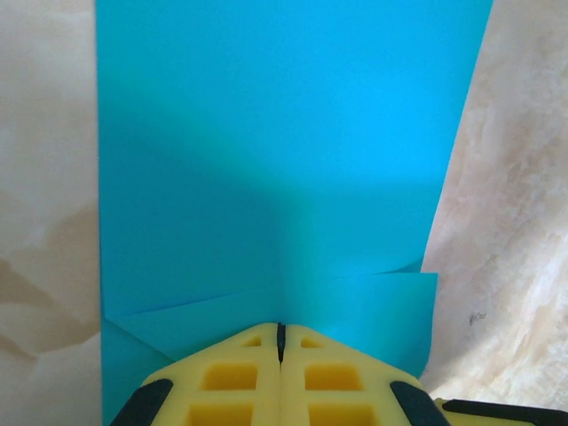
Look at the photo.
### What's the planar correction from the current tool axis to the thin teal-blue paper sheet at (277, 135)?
Move the gripper 1 millimetre to the left and 54 millimetres up.

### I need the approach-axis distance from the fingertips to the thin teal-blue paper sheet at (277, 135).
Looks like 8 millimetres.

